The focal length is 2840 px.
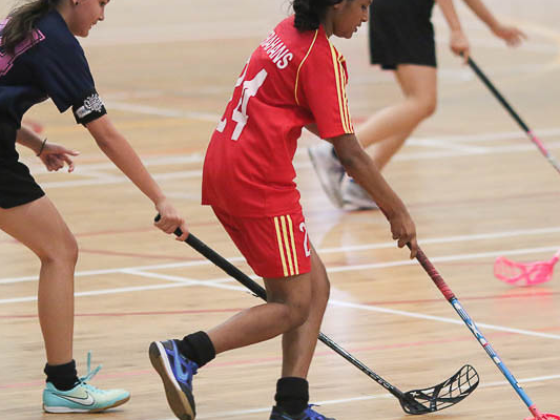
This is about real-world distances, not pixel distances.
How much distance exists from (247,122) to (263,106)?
9 centimetres

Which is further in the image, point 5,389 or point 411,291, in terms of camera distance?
point 411,291

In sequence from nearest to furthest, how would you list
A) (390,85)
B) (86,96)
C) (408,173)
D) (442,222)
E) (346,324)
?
1. (86,96)
2. (346,324)
3. (442,222)
4. (408,173)
5. (390,85)

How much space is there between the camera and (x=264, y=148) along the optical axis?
8.56 metres

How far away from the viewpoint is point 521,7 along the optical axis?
3937cm

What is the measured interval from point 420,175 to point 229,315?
20.6 ft

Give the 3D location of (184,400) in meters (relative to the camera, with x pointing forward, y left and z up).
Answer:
(8.20, 0.28, -0.55)

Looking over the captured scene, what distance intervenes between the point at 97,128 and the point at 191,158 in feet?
34.7

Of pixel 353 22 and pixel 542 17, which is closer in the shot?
pixel 353 22

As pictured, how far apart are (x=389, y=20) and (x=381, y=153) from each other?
86cm

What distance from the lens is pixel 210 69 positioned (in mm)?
28845

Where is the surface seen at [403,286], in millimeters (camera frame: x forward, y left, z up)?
(12634, -552, -339)

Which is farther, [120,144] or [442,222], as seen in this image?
[442,222]

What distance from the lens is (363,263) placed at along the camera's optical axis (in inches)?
535

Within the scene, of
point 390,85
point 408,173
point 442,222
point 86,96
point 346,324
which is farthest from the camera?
point 390,85

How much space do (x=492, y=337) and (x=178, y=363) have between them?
280 centimetres

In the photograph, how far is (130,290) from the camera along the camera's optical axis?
12.6 m

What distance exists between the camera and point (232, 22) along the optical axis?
1503 inches

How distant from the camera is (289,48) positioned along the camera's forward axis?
335 inches

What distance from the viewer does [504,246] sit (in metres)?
14.1

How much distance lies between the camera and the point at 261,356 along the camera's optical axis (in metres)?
10.5

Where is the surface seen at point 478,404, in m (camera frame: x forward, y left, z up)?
(9.29, -0.65, -0.64)

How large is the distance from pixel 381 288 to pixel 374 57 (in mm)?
3459
